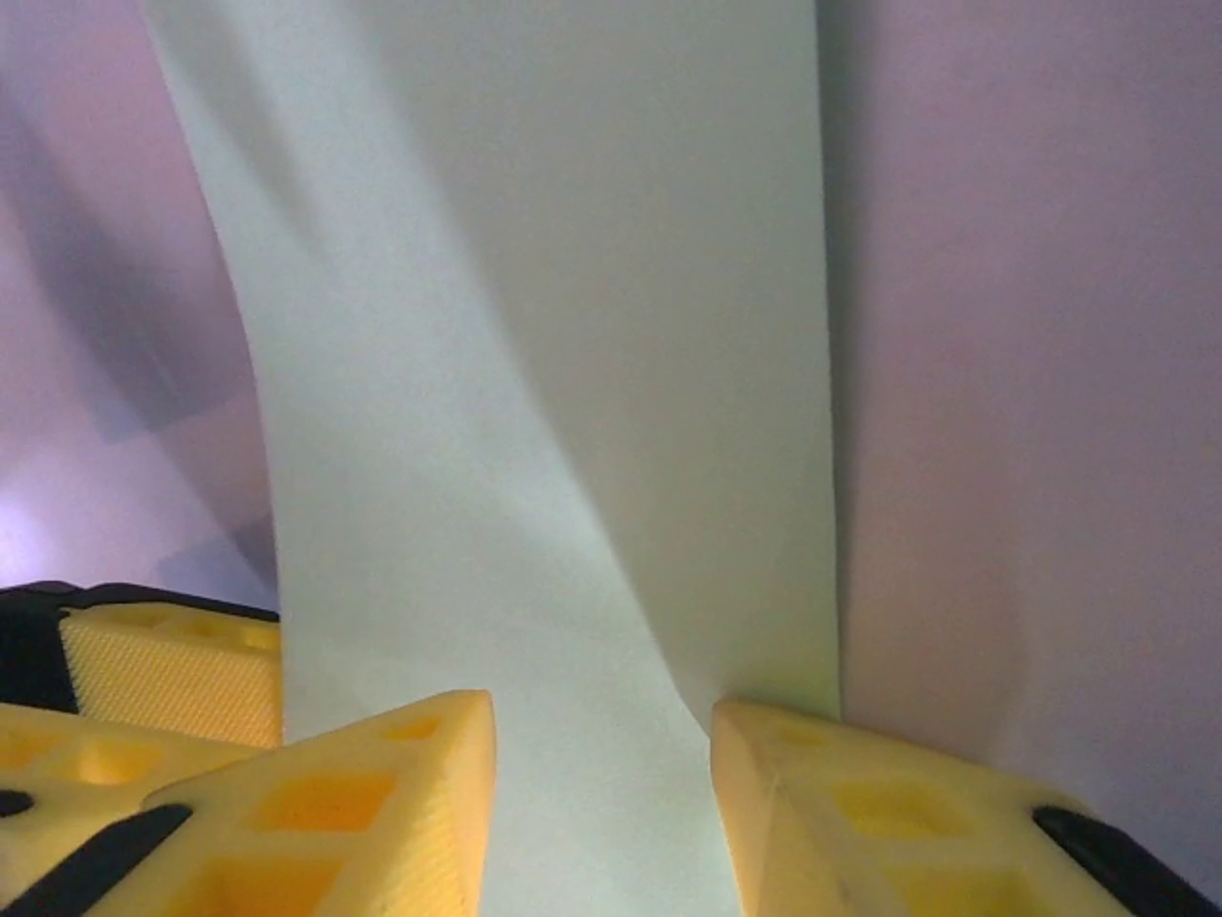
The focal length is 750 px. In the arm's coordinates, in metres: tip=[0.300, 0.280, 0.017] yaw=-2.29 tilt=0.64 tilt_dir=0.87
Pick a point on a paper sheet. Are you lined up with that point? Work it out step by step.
Paper sheet: at (520, 228)
Where the gripper would land if lowered straight down: (637, 706)
Error right in the picture ≈ -0.016 m
Error up in the picture ≈ 0.058 m
Picture right, in the arm's axes = (cos(yaw), sin(yaw)) = (cos(-2.29), sin(-2.29)) = (-0.659, -0.752)
Picture up, in the arm's axes = (-sin(yaw), cos(yaw)) = (0.752, -0.659)
Move = error right × picture right + error up × picture up = -0.016 × (-0.659, -0.752) + 0.058 × (0.752, -0.659) = (0.054, -0.026) m
Target = tip + move = (0.300, 0.280) + (0.054, -0.026) = (0.354, 0.254) m
Length of the move = √(0.054² + (-0.026)²) = 0.060 m
Lined up (within 0.02 m)? 0.060 ≥ 0.02, so no
